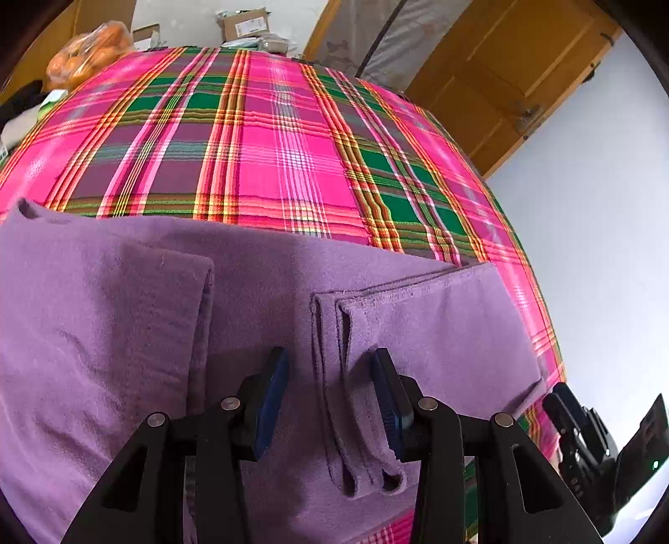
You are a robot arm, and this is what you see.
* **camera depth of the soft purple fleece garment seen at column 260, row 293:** 0.122 m.
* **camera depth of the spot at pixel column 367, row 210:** 0.211 m.
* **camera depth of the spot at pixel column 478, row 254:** 0.261 m.
